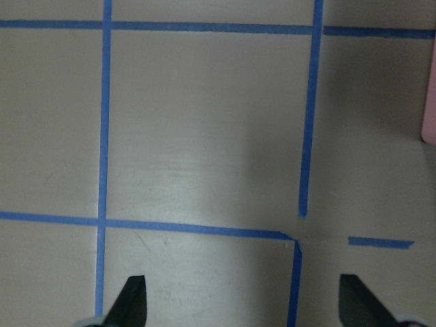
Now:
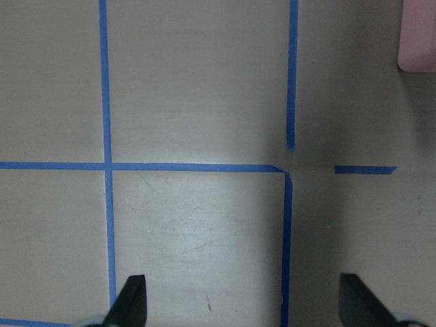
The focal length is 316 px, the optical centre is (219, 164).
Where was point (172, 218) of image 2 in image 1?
[168, 282]
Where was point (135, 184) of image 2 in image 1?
[130, 244]
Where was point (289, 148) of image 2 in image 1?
[300, 215]
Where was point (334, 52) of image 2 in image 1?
[354, 117]
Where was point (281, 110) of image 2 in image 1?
[293, 174]
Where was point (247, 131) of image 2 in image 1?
[256, 194]
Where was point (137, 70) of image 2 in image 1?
[140, 121]
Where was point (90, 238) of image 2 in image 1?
[77, 299]
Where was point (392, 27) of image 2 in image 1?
[417, 96]
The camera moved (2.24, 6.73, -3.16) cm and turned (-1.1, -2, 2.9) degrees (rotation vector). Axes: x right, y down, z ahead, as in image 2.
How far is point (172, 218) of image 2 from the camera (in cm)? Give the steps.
Match in image 1: (168, 282)
Lens distortion: small
With the camera's turn undone = (168, 282) rotated by (1.1, 2, -2.9) degrees = (185, 277)
Shift in y = 277 - 218 = 59 px
Pixels from centre = 277 - 164 = 113 px
Depth = (focal length · move down - pixels from centre · move ahead) / shift = (316 · 6.73 - 113 · (-3.16)) / 59 = (2126.68 - (-357.08)) / 59 = 2483.76 / 59 = 42.1 cm
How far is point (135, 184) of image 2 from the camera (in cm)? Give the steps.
Match in image 1: (130, 244)
Lens distortion: small
With the camera's turn undone = (130, 244) rotated by (1.1, 2, -2.9) degrees = (146, 241)
Shift in y = 241 - 184 = 57 px
Pixels from centre = 241 - 164 = 77 px
Depth = (focal length · move down - pixels from centre · move ahead) / shift = (316 · 6.73 - 77 · (-3.16)) / 57 = (2126.68 - (-243.32)) / 57 = 2370 / 57 = 41.6 cm
